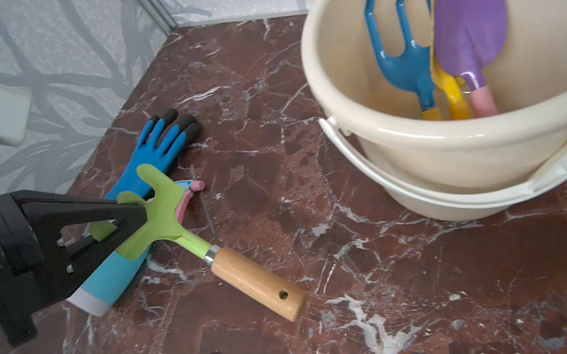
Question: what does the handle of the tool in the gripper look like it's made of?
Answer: light brown wood

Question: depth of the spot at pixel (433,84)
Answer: 27 cm

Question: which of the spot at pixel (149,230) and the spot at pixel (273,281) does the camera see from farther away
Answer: The spot at pixel (149,230)

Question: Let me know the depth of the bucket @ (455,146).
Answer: 15 cm

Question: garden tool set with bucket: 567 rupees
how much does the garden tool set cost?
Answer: it costs 567 rupees.

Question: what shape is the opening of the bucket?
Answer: it's round.

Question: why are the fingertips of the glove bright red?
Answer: they aren't red, the glove's fingertips are black.

